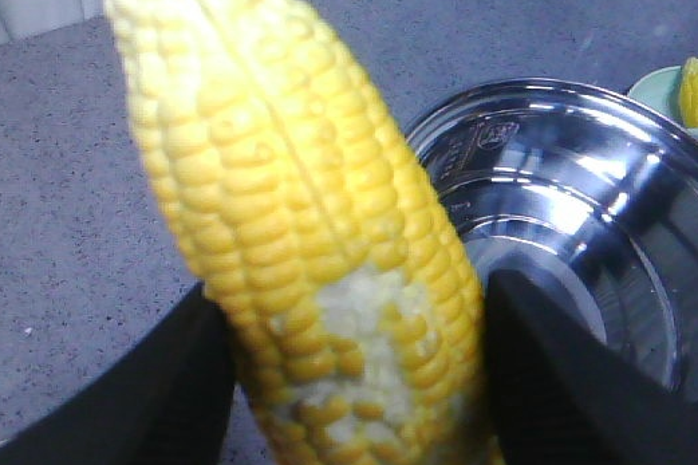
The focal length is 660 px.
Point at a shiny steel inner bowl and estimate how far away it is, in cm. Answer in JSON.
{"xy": [567, 184], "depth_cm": 46.2}
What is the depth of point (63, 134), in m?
0.506
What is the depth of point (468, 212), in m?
0.466
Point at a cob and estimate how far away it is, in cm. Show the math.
Position in the image: (296, 197)
Edge pixels: (175, 239), (401, 136)
Apparent size = sqrt((401 - 175)^2 + (239 - 136)^2) = 248 px
Actual size ≈ 3.8 cm
Depth = focal length * actual size / apparent size = 660 * 3.8 / 248 = 10.1 cm
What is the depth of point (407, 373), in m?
0.095
